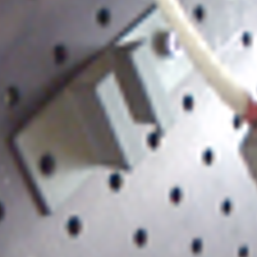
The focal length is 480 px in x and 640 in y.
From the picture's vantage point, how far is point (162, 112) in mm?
195

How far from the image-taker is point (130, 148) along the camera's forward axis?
18.7cm

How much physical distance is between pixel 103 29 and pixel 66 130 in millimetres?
39

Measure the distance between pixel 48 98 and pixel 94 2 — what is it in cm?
3.8

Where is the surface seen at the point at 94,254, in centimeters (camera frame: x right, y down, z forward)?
(-1.5, 4.2, 21.2)

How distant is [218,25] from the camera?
248mm

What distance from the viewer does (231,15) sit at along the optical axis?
0.253 metres

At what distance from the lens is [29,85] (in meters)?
0.195

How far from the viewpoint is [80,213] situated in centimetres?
20.8

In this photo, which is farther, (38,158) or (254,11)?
(254,11)

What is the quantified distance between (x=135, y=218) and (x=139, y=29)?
0.065m

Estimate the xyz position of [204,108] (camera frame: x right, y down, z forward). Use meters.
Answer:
(0.038, -0.008, 0.244)

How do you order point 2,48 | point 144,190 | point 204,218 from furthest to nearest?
point 204,218 → point 144,190 → point 2,48

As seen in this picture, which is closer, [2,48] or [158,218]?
[2,48]

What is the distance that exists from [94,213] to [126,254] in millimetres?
23

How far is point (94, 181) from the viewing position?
0.211m

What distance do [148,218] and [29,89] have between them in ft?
0.242

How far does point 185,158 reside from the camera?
0.238 metres

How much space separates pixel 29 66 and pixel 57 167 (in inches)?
1.30

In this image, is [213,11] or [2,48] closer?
[2,48]

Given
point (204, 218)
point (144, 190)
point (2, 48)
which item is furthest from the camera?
point (204, 218)

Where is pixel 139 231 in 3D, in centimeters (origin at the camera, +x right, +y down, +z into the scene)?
(0.5, 3.7, 23.0)

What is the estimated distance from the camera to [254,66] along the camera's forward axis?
26.4 cm
